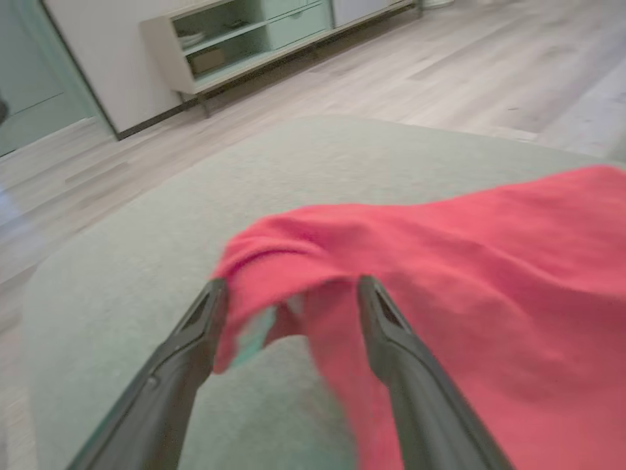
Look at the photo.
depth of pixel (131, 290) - 0.9 ft.
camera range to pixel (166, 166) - 4.7 ft.
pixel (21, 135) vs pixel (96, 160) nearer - Pixel (96, 160).
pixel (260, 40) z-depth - 6.3 ft.
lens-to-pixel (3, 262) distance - 3.6 ft.
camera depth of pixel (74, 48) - 5.1 ft.
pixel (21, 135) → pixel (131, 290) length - 9.4 ft.
